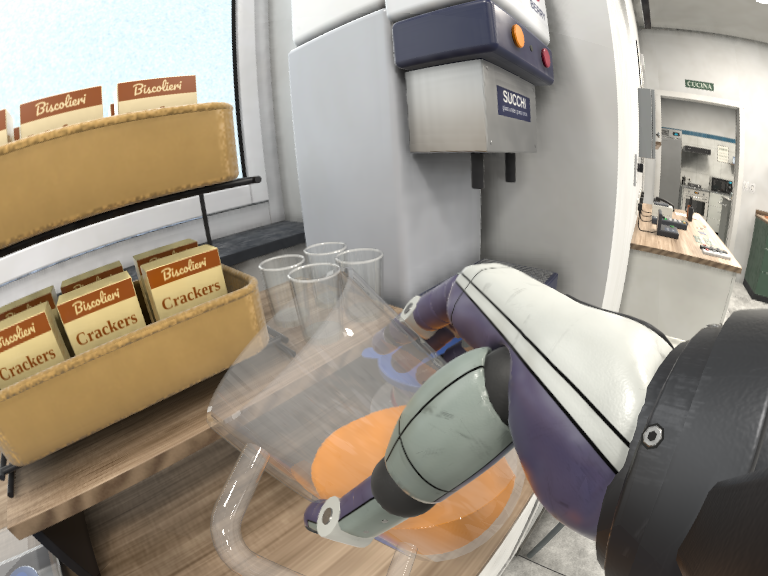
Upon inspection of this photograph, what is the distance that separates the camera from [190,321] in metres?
0.30

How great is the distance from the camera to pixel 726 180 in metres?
4.27

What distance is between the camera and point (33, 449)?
7.11 inches

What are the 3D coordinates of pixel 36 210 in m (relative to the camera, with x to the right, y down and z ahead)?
(-0.272, -0.061, 0.172)

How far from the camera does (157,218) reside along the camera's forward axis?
0.83m

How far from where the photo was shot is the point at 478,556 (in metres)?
0.29

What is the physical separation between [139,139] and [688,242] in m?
2.09

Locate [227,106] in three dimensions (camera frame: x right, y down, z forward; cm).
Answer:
(-15.0, -17.4, 28.2)

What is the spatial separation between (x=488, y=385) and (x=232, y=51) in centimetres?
121.4

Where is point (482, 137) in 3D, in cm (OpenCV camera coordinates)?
(11.8, -18.1, 38.3)

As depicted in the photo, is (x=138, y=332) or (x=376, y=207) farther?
(x=376, y=207)

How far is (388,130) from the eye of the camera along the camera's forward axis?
442 millimetres

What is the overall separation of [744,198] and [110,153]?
513.6 centimetres

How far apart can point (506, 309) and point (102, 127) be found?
1.035ft

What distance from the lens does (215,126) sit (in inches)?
10.88

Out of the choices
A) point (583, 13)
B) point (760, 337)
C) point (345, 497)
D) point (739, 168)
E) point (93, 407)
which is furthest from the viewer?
point (739, 168)

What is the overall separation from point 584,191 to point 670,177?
723.8 cm

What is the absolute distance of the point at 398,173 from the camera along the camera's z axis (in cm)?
46.1

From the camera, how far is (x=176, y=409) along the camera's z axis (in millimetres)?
314

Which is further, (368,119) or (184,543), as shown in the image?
(368,119)

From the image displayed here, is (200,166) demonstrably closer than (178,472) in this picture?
Yes

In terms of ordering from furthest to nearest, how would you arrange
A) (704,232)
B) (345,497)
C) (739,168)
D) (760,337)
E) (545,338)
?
(739,168) > (704,232) > (345,497) > (545,338) > (760,337)

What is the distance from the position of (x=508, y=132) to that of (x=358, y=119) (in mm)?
214
